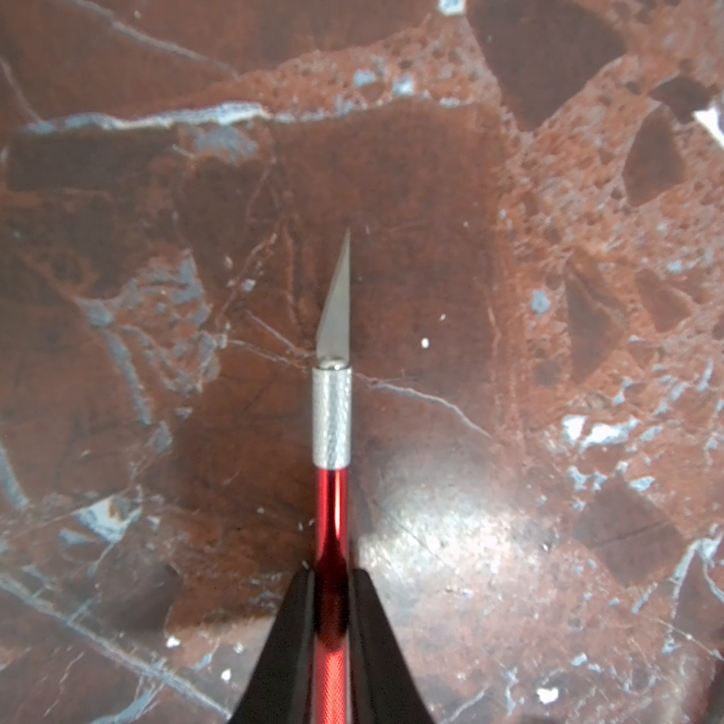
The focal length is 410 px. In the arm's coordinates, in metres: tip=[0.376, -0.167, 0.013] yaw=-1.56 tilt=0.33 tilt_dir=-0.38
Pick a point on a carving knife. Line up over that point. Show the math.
Carving knife: at (331, 502)
Going straight down, the gripper lands at: (330, 590)
Offset right in the image ≈ -0.001 m
Offset up in the image ≈ 0.022 m
Image right, in the arm's axes = (cos(yaw), sin(yaw)) = (cos(-1.56), sin(-1.56)) = (0.011, -1.000)
Image up, in the arm's axes = (-sin(yaw), cos(yaw)) = (1.000, 0.011)
Move = offset right × image right + offset up × image up = -0.001 × (0.011, -1.000) + 0.022 × (1.000, 0.011) = (0.022, 0.001) m
Target = tip + move = (0.376, -0.167) + (0.022, 0.001) = (0.398, -0.166) m
Distance to move = √(0.022² + 0.001²) = 0.022 m
Lined up before the move (within 0.02 m)? 0.022 ≥ 0.02, so no
